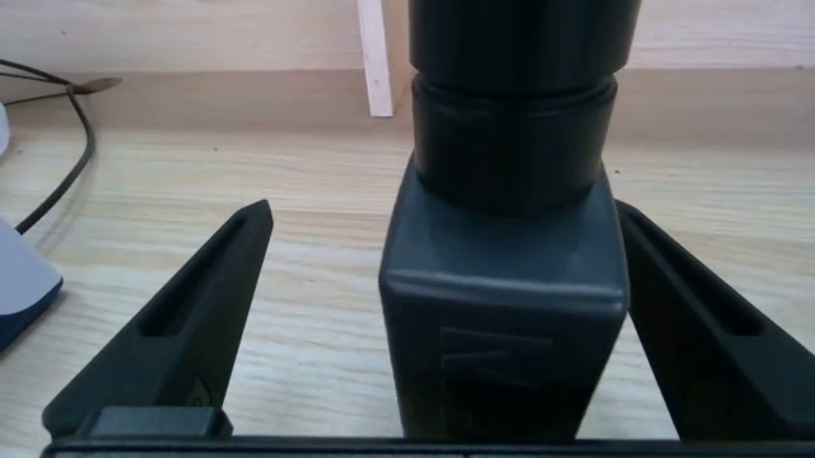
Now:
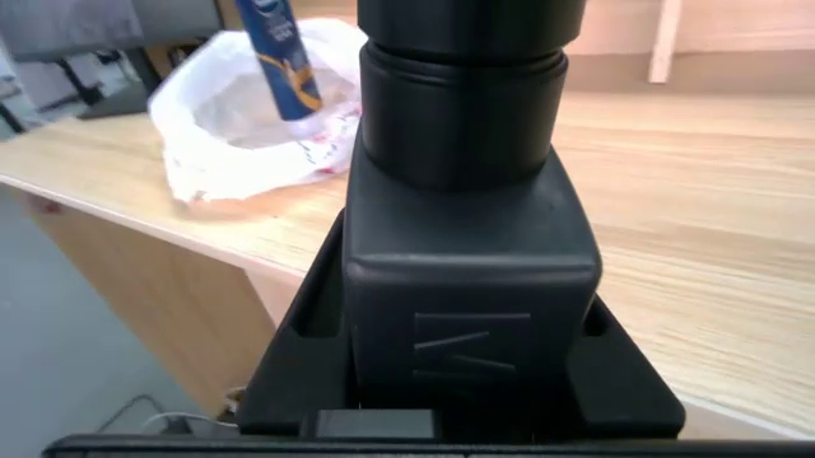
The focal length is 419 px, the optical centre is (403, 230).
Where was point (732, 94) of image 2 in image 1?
hidden
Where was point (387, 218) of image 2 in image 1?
on the gripper
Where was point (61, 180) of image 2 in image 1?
out of view
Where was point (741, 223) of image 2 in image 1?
out of view
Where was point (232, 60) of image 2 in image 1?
out of view
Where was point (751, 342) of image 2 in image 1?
out of view
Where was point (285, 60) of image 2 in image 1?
out of view
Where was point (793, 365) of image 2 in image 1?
out of view
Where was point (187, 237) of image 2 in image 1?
out of view
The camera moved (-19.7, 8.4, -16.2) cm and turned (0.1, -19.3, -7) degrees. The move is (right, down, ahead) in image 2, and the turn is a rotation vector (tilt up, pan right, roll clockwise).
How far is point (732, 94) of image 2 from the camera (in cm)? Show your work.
Match in image 1: hidden, so can't triangulate
Depth by eye ≈ 40.9 cm
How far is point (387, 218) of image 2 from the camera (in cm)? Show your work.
Match in image 1: it moves with the camera, so can't triangulate
Depth by eye ≈ 6.4 cm
